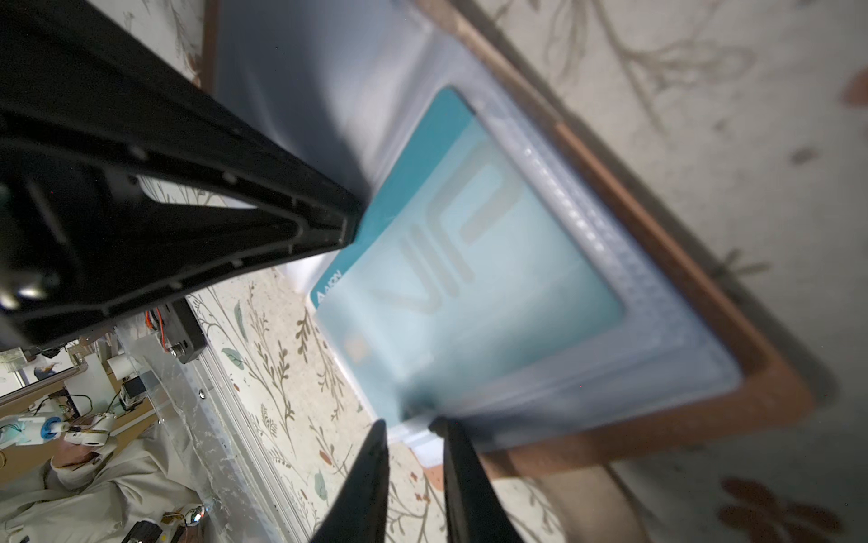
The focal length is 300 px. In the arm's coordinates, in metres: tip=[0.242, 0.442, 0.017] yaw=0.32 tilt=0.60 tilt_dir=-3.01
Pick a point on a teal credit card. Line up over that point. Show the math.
Teal credit card: pixel (462, 291)
Where the gripper would land: (429, 430)
Gap right in the image ≈ 0.010 m
Gap up in the image ≈ 0.049 m
Image right, in the arm's axes = (cos(yaw), sin(yaw)) = (cos(0.32), sin(0.32)) = (0.949, 0.315)
Image up, in the arm's axes = (-sin(yaw), cos(yaw)) = (-0.315, 0.949)
Move = gap right × image right + gap up × image up = 0.010 × (0.949, 0.315) + 0.049 × (-0.315, 0.949) = (-0.006, 0.050) m
Target = tip + move = (0.242, 0.442) + (-0.006, 0.050) = (0.236, 0.492) m
Length of the move = √((-0.006)² + 0.050²) = 0.050 m
Lined up before moving (within 0.02 m)? 0.050 ≥ 0.02, so no
